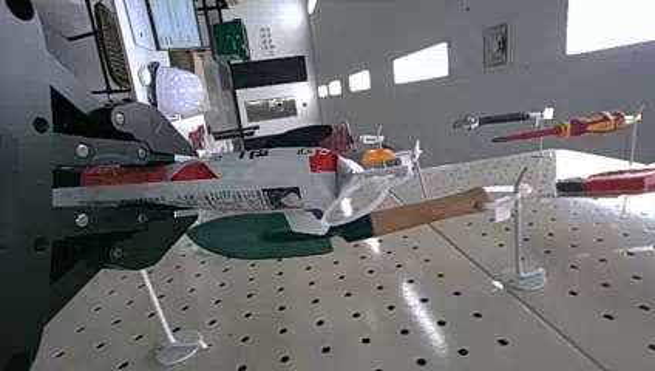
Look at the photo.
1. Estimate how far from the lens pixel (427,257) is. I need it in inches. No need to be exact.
13 in or so.
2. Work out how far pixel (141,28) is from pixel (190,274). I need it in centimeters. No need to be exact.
About 150 cm apart.
